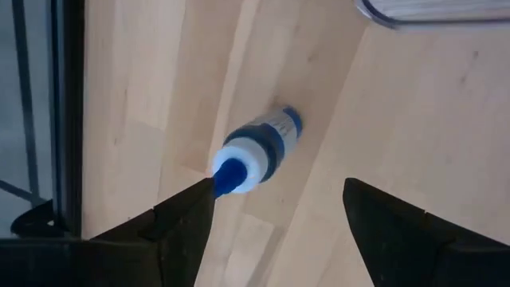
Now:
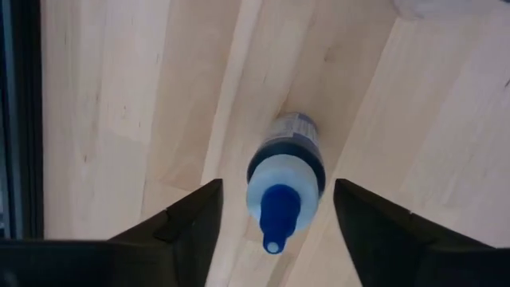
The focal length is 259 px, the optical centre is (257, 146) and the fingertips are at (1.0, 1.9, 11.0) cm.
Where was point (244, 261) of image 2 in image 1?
[242, 235]
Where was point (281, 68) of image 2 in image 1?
[273, 66]
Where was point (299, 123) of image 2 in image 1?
[277, 115]
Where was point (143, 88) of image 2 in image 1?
[162, 84]
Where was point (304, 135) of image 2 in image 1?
[271, 125]
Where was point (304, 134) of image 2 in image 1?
[272, 124]
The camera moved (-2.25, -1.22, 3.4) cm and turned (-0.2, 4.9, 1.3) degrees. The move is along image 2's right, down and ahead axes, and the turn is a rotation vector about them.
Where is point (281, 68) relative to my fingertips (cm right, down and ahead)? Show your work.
Match in image 1: (273, 66)
Lens distortion: small
With the camera's turn undone = (273, 66) rotated by (0.2, -4.9, -1.3) degrees = (249, 65)
Disparity in x = 249 - 281 = -32 px
Pixels from centre = 249 - 257 = -8 px
Depth = (focal length × move right - pixels from centre × move ahead) / disparity = (259 × (-2.25) - (-8) × 3.4) / (-32) = (-582.75 - (-27.2)) / (-32) = -555.55 / (-32) = 17.4 cm
Right of the camera = (x - centre x) × depth / focal length = (281 - 257) × 17.4 / 259 = 1.6 cm
Down from the camera = (y - centre y) × depth / focal length = (68 - 146) × 17.4 / 259 = -5.2 cm
Offset = (right, down, depth) - fingertips = (1.6, -5.2, 17.4) - (1.0, 1.9, 11.0) = (0.6, -7.1, 6.4) cm
Between the fingers? no
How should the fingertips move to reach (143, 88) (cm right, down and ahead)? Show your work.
Match in image 1: (162, 84)
Lens distortion: small
With the camera's turn undone = (162, 84) rotated by (0.2, -4.9, -1.3) degrees = (134, 83)
Disparity in x = 134 - 143 = -9 px, too small to triangulate
Depth by eye ≈ 19.0 cm
Right of the camera = (x - centre x) × depth / focal length = (143 - 257) × 19.0 / 259 = -8.4 cm
Down from the camera = (y - centre y) × depth / focal length = (88 - 146) × 19.0 / 259 = -4.3 cm
Offset = (right, down, depth) - fingertips = (-8.4, -4.3, 19.0) - (1.0, 1.9, 11.0) = (-9.4, -6.2, 8.0) cm
Between the fingers? no
